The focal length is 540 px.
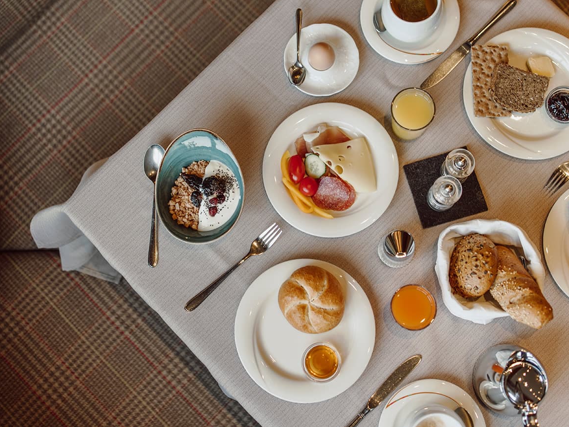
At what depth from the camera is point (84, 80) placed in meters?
1.63

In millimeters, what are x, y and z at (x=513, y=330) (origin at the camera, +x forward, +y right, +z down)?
(1142, 488, 247)

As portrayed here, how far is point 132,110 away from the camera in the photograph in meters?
1.63

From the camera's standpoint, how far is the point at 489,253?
1.05m

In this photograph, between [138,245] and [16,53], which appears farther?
[16,53]

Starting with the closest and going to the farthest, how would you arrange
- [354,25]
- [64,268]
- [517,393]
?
[517,393]
[354,25]
[64,268]

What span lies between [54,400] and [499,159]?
4.28 feet

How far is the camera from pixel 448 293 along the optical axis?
108cm

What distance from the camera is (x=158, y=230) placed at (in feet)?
3.81

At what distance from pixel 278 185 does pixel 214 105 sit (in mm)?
228

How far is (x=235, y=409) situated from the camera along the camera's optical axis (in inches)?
59.5

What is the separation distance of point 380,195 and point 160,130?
50cm

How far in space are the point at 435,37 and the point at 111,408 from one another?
49.7 inches

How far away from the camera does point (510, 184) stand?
45.9 inches

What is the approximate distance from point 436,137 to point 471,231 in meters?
0.22

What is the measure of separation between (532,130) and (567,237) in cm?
24

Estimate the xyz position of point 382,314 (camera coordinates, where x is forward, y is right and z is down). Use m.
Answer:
(1.15, 0.21, 0.21)

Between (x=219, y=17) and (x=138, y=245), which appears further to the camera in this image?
(x=219, y=17)

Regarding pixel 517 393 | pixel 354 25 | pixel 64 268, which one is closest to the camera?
pixel 517 393

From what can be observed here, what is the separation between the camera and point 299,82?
3.84ft

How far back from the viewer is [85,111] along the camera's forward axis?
1.62m

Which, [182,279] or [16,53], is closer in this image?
[182,279]

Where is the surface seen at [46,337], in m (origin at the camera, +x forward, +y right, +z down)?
(1.53, -0.66, 0.34)
